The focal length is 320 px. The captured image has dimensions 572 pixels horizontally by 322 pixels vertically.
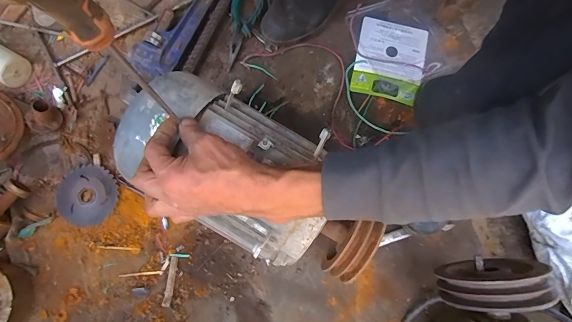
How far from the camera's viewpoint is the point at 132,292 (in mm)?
476

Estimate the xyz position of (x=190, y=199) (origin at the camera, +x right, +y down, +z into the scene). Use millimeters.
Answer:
(-90, 36, 296)

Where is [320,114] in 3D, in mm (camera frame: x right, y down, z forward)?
(59, -80, 578)

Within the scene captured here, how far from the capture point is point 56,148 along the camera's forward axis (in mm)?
516

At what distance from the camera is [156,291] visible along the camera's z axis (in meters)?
0.478

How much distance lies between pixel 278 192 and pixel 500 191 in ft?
0.521

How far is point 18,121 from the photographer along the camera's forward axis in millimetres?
484

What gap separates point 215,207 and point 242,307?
258 mm

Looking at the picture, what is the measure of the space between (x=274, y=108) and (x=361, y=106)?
15.2 centimetres

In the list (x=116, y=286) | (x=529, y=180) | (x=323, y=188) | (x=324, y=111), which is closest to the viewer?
(x=529, y=180)

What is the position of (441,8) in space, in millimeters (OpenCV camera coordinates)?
(277, -274, 620)

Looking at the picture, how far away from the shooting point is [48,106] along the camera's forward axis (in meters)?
0.494

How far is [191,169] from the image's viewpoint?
0.290m

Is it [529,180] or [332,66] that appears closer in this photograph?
[529,180]

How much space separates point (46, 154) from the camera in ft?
1.682

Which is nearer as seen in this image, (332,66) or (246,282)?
(246,282)

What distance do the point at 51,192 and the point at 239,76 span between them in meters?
0.370

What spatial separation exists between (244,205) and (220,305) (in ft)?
0.889

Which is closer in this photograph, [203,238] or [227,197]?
[227,197]

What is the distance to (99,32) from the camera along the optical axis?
186 mm

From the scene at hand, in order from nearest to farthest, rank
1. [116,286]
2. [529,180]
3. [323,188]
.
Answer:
[529,180], [323,188], [116,286]

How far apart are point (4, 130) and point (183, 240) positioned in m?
0.336

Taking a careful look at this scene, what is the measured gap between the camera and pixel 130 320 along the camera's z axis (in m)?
0.466
